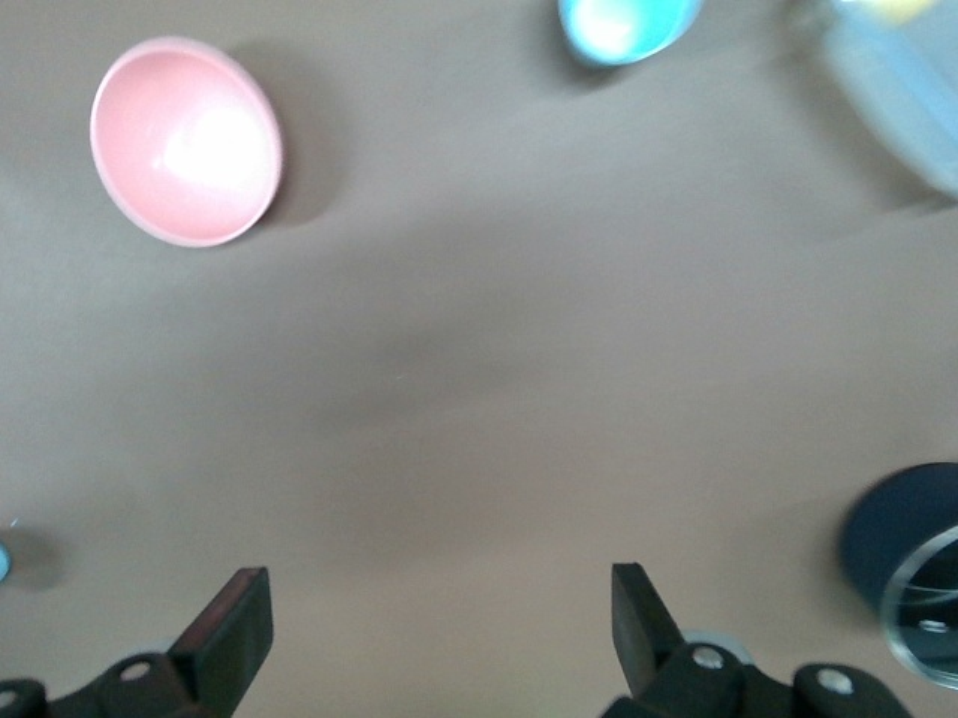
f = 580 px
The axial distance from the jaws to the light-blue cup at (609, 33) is 27.1 cm.
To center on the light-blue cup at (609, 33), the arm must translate right.
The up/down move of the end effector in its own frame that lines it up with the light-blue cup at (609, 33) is 26.1 cm up.
